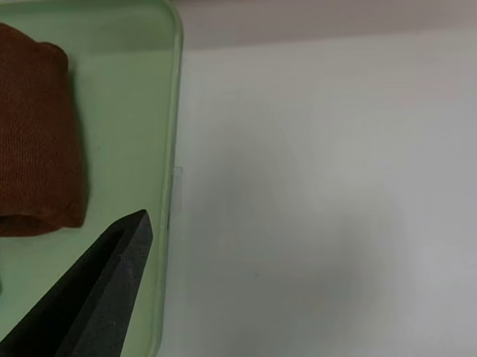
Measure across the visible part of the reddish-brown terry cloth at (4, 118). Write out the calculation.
Actual size ≈ 12.4 cm
Edge pixels: (1, 23), (8, 235)
Apparent size = √((8 - 1)² + (235 - 23)²) = 212 px
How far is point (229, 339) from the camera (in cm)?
26.8
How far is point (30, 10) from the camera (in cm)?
33.0
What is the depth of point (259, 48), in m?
0.307
